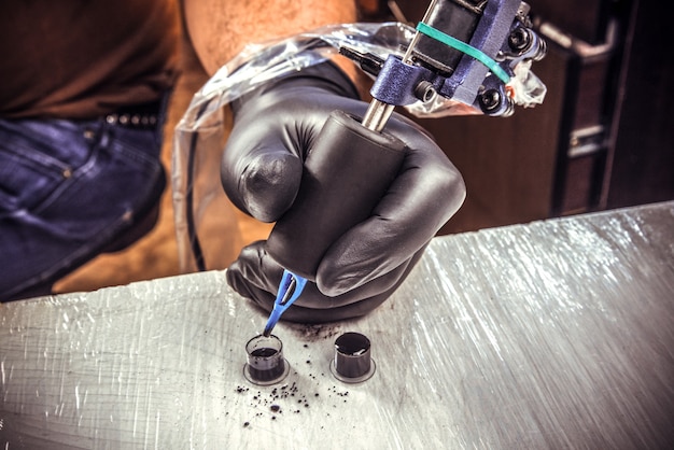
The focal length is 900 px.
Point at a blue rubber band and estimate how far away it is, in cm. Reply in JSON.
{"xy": [464, 50], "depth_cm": 41.5}
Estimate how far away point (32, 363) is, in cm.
48.4
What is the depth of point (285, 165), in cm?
43.3
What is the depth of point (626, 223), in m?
0.579
